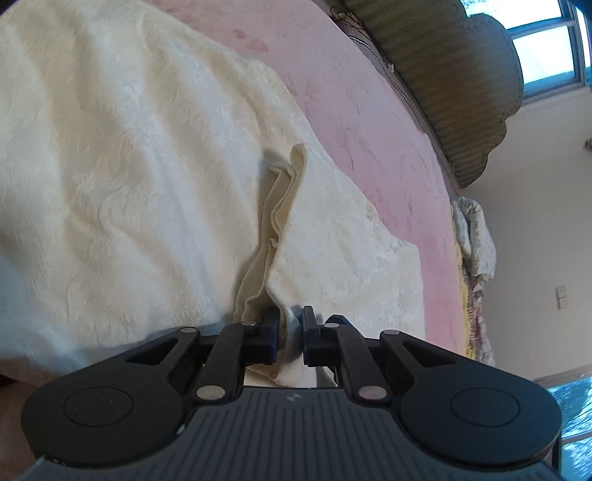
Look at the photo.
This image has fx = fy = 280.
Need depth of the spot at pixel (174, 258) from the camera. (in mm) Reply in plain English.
About 113 mm.

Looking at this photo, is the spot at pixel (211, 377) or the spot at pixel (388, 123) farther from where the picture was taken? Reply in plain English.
The more distant is the spot at pixel (388, 123).

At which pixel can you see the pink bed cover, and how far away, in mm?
(369, 111), 451 mm

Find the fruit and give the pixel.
I can't see the fruit here.

